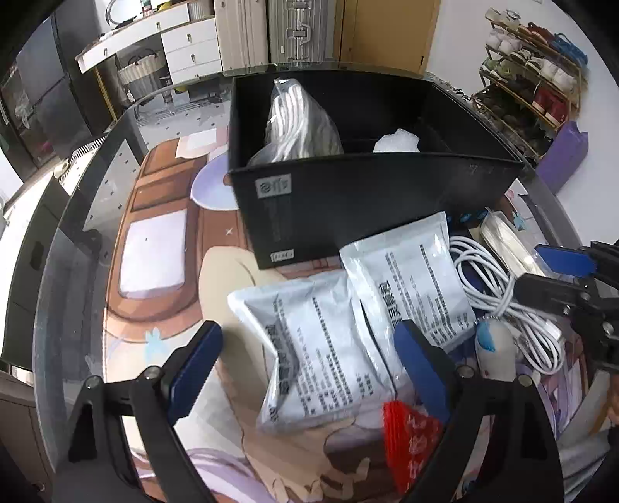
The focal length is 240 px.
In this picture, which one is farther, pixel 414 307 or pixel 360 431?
pixel 414 307

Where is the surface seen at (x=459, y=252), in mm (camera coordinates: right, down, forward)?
(101, -3, 136)

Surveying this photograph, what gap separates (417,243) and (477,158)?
0.060 metres

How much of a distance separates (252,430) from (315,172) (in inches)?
4.75

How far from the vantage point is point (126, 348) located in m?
0.107

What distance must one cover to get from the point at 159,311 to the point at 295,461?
0.373 ft

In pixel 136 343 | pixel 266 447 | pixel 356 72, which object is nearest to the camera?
pixel 266 447

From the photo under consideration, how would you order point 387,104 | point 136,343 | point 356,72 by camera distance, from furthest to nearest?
point 387,104, point 356,72, point 136,343

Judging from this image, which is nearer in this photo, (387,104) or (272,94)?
(272,94)

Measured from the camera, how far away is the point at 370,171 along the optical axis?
0.086 meters

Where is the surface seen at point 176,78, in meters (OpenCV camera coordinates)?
(-0.836, -1.142, 1.020)

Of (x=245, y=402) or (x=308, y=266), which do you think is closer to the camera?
(x=245, y=402)

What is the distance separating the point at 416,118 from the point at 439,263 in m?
0.152

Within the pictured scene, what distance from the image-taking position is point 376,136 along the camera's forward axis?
0.644ft

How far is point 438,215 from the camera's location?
126mm

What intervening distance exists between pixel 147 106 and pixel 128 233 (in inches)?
69.07

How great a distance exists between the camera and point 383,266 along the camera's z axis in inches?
4.96

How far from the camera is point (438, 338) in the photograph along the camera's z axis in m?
0.110

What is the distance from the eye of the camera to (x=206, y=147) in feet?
0.649

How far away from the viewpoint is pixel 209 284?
5.17 inches

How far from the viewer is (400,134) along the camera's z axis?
0.175 m

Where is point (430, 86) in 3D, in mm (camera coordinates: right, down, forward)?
(110, -153, 152)

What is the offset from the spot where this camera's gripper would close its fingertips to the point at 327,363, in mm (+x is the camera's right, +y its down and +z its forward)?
(10, 19, -19)

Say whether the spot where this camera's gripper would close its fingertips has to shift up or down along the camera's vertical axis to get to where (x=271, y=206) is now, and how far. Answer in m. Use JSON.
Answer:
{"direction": "up", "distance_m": 0.055}

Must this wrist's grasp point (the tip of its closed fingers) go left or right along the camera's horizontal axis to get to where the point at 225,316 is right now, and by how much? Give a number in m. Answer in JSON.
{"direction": "left", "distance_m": 0.045}

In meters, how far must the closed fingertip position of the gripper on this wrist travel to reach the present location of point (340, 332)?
0.021

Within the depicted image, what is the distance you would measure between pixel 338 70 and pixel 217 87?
155.9 cm
